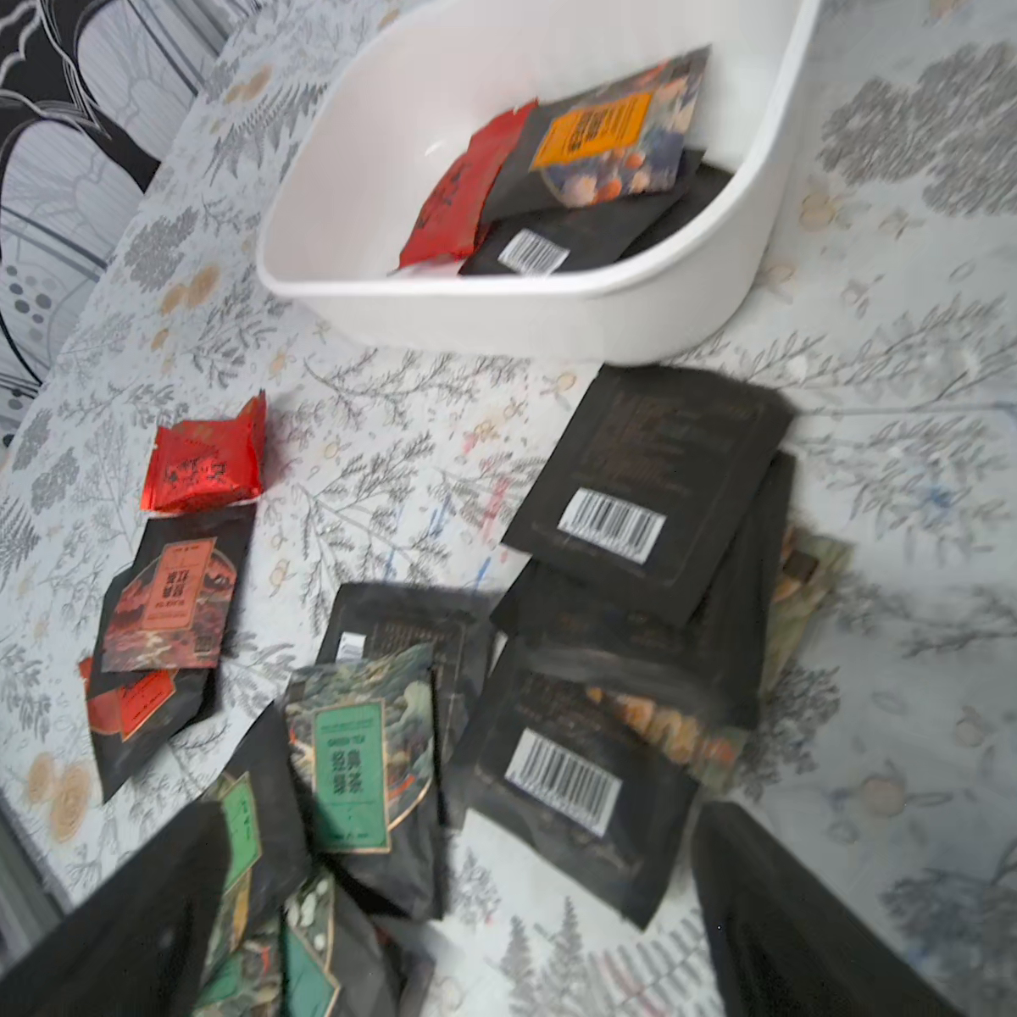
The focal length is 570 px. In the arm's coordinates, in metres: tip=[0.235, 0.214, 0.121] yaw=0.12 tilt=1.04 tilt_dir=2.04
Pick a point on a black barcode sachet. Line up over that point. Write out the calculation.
Black barcode sachet: pixel (571, 773)
Where the gripper would land: (627, 832)
Offset right in the image ~ -0.016 m
Offset up in the image ~ 0.016 m
Image right, in the arm's axes = (cos(yaw), sin(yaw)) = (cos(0.12), sin(0.12)) = (0.993, 0.120)
Image up, in the arm's axes = (-sin(yaw), cos(yaw)) = (-0.120, 0.993)
Move = offset right * image right + offset up * image up = -0.016 * (0.993, 0.120) + 0.016 * (-0.120, 0.993) = (-0.018, 0.014) m
New position = tip + move = (0.235, 0.214) + (-0.018, 0.014) = (0.217, 0.228) m
Distance to move = sqrt((-0.018)**2 + 0.014**2) = 0.023 m
Lined up before the move (within 0.02 m)? 0.023 >= 0.02, so no
